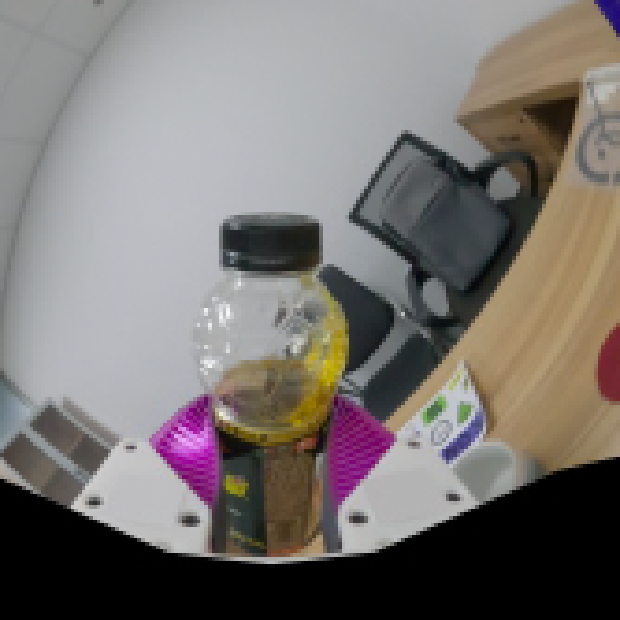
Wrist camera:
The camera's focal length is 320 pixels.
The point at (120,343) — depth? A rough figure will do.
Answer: Approx. 171 cm.
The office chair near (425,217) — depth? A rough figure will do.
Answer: Approx. 98 cm.
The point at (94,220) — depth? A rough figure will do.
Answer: Approx. 146 cm.
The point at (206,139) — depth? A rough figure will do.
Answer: Approx. 134 cm.
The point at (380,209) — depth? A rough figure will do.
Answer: Approx. 105 cm.
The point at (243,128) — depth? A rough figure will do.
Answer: Approx. 132 cm.
